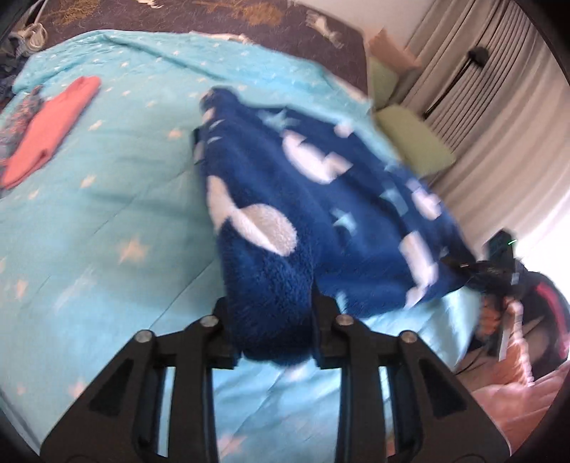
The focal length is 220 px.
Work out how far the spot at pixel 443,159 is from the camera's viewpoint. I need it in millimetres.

852 mm.

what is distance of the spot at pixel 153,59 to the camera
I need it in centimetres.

48.3 cm.

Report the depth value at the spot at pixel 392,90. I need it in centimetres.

112.9 cm.

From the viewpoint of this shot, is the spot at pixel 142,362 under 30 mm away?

No.

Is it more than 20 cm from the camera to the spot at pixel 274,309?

No.

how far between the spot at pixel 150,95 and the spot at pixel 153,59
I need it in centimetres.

40.5 cm.

